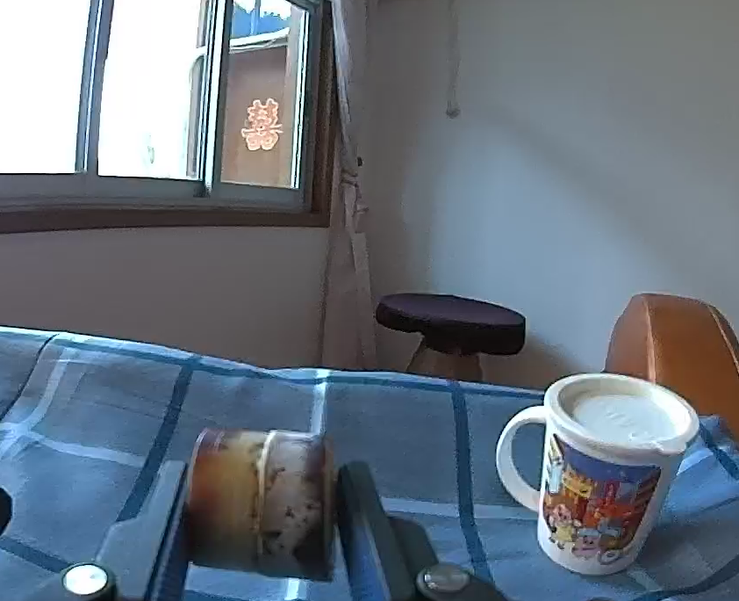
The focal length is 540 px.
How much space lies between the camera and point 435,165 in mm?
2577

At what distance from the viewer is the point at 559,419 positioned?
27.9 cm

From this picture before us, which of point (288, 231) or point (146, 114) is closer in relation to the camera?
point (146, 114)

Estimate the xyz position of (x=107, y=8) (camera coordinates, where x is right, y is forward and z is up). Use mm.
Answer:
(-752, 1339, 928)

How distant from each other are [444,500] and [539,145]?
229.1 centimetres

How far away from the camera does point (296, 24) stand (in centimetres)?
226.0

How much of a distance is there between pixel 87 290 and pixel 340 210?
1.353m

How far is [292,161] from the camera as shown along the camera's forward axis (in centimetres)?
238.0

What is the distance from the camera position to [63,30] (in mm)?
1267

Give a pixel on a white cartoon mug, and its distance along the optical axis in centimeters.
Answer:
(599, 474), 25.9 centimeters

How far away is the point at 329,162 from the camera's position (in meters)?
2.464

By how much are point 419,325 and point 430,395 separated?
1.685m

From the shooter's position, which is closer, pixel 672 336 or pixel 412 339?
pixel 672 336

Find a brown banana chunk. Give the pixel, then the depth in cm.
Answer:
[262, 504], 9.6 cm

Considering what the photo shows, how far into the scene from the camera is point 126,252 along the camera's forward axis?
151.6 cm

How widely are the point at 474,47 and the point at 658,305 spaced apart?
1.674 m

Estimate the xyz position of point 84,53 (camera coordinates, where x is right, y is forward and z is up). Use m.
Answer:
(-0.823, 1.347, 0.780)

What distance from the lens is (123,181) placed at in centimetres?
152.8

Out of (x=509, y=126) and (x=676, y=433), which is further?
(x=509, y=126)
